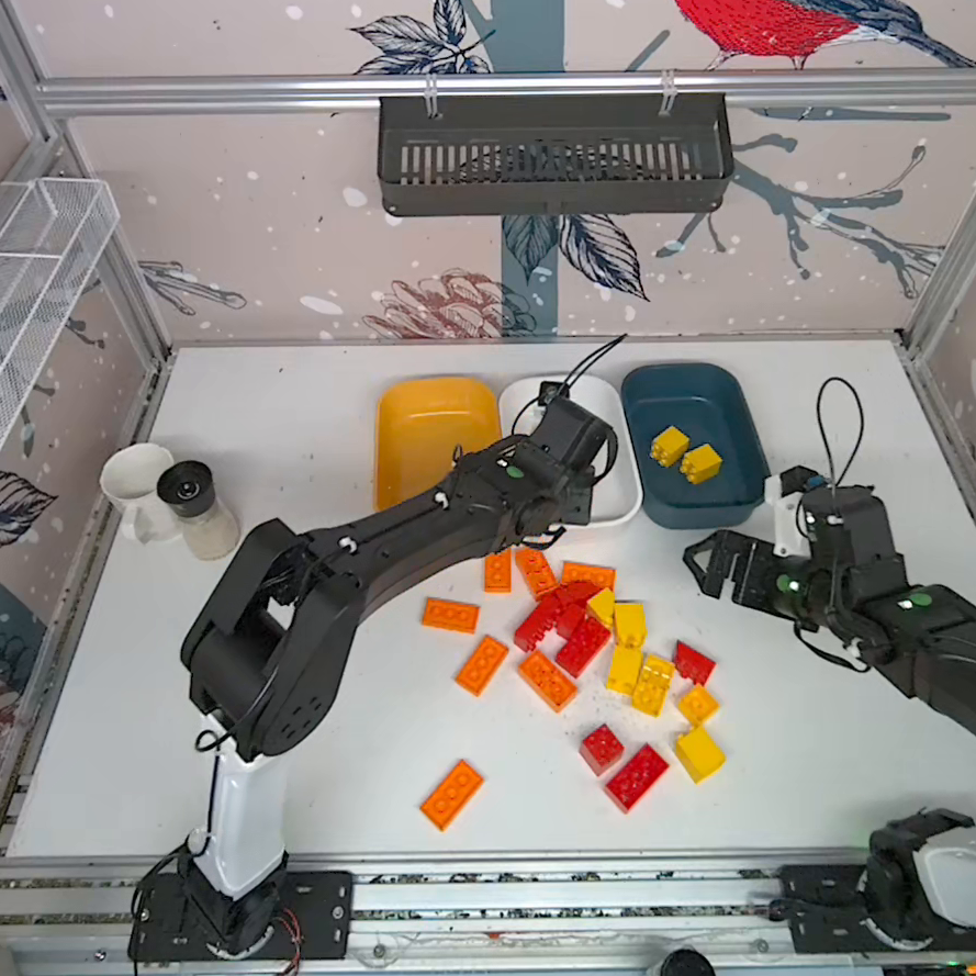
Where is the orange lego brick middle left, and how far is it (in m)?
(481, 662), 0.902 m
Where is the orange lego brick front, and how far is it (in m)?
(457, 785), 0.816 m
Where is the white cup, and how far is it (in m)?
(130, 473), 0.960 m
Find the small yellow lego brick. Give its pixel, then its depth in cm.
(699, 704), 86.9 cm
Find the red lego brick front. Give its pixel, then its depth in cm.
(627, 786), 81.4 cm
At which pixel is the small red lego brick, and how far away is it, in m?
(599, 748), 0.812 m
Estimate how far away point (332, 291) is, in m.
1.213
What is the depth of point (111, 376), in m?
1.169
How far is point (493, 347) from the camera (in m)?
1.261
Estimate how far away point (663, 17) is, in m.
0.914
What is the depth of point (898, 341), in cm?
125.5
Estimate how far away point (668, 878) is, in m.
0.778
